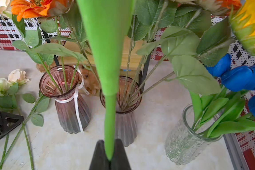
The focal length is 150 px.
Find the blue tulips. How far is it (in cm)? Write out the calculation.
Location: (244, 78)
Edges: (242, 66), (244, 89)
Apparent size = √((244 − 242)² + (89 − 66)²) = 23 px
Physical size ≈ 3.6 cm
Distance from the camera = focal length × physical size / apparent size = 150 × 3.6 / 23 = 23.5 cm
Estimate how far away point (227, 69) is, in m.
0.26
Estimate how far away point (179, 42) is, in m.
0.25
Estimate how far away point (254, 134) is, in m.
0.44
